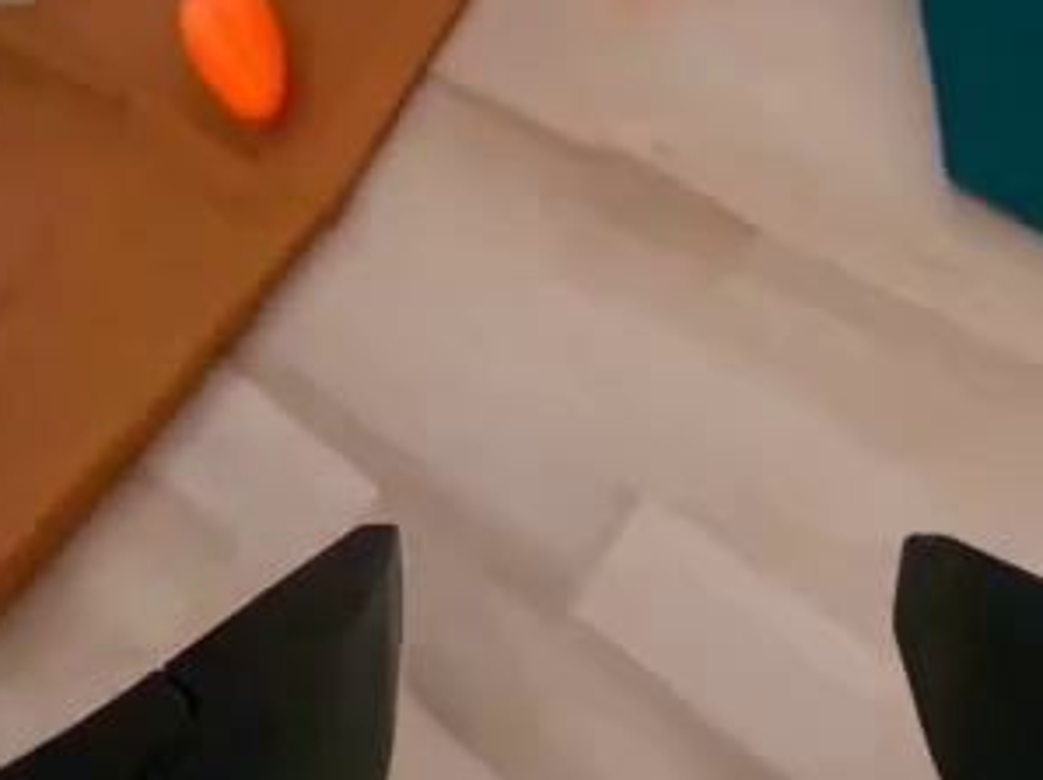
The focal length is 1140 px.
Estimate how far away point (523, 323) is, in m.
0.388
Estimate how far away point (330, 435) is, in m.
0.402
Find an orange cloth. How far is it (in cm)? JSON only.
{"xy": [75, 253], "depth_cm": 47.7}
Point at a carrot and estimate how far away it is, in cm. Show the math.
Pixel: (232, 29)
Opposite edges: (187, 55), (275, 11)
Size in the image = sqrt((275 - 187)**2 + (55 - 11)**2) = 98 px
True size ~ 3.9 cm
Depth = focal length * true size / size in the image = 1140 * 3.9 / 98 = 45.4 cm
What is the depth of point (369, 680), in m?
0.089
